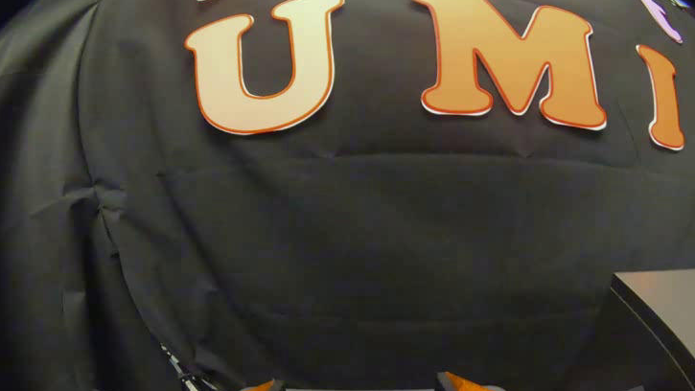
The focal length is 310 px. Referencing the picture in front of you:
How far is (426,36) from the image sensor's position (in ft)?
1.565

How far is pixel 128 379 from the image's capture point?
50.9cm

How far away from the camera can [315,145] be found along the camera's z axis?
569 millimetres

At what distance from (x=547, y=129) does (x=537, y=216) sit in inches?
7.85

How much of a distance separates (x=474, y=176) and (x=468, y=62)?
0.248m

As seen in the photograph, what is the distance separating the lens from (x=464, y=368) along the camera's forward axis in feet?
2.095

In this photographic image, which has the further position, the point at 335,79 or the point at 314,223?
the point at 314,223

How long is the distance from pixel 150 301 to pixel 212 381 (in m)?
0.397

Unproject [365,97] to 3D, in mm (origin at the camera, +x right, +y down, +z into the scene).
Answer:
(30, -204, 528)

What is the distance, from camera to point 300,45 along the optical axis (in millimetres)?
515

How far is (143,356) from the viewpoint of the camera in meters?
0.567

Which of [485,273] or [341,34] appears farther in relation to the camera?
[485,273]

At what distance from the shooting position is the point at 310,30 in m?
0.505

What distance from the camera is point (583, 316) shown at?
0.546 m

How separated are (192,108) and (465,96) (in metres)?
0.535

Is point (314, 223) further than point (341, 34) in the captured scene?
Yes

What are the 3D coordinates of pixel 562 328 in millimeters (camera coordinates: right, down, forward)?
(544, 349, 564)

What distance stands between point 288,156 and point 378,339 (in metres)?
0.519

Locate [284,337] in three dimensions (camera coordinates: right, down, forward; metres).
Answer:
(-0.170, 0.414, 0.707)

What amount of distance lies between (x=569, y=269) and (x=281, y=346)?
2.495 feet

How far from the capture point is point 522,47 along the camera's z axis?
443mm
